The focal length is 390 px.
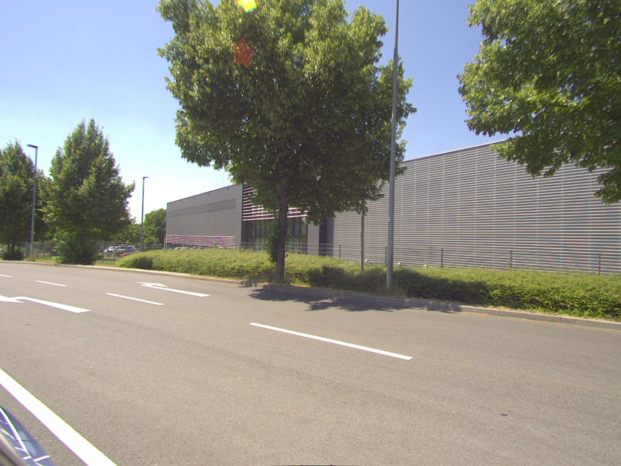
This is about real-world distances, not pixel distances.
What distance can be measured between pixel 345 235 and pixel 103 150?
65.2 ft

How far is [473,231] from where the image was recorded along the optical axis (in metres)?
24.1

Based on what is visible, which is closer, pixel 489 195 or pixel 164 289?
pixel 164 289

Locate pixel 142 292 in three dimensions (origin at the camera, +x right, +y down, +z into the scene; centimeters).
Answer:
(-467, 160, 1085)

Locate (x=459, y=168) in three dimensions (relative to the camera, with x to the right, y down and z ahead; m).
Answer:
(9.73, -4.06, 25.02)

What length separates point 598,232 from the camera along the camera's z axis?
60.3 ft

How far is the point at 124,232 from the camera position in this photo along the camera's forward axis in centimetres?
2628

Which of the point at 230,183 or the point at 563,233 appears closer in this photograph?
the point at 230,183

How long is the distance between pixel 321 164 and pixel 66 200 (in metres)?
18.8

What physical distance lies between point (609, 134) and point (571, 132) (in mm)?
742

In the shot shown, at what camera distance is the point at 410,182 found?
1126 inches

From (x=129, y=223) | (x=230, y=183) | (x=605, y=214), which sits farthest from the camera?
(x=129, y=223)

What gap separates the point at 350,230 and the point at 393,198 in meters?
24.9

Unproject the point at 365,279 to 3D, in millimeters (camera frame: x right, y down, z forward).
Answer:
(2101, 1690, 14622)

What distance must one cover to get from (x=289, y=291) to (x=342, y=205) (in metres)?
5.30

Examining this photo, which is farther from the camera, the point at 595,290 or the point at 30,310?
the point at 595,290

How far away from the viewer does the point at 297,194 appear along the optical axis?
15330mm

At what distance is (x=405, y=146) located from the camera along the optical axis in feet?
34.4

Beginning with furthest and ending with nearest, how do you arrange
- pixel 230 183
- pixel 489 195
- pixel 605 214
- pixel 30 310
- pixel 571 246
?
pixel 489 195 → pixel 571 246 → pixel 605 214 → pixel 230 183 → pixel 30 310

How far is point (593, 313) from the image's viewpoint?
982cm

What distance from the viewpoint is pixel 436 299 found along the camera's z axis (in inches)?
486

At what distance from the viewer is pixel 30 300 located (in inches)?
379

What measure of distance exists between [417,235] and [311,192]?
1614cm
